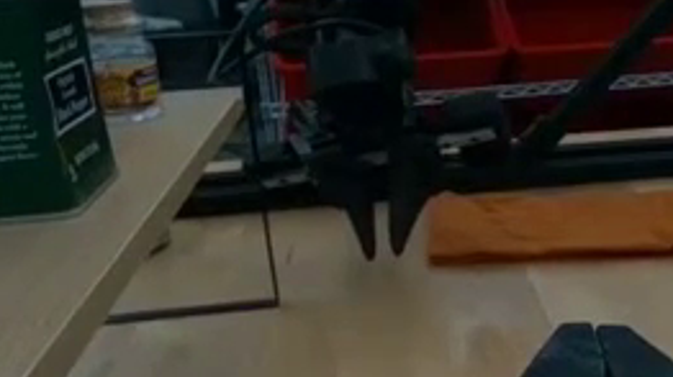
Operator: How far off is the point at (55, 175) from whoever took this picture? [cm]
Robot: 31.5
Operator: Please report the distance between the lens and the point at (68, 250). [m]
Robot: 0.289
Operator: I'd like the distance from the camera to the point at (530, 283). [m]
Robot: 0.552
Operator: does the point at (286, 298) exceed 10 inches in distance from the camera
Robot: Yes
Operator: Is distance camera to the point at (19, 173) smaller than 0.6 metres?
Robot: Yes
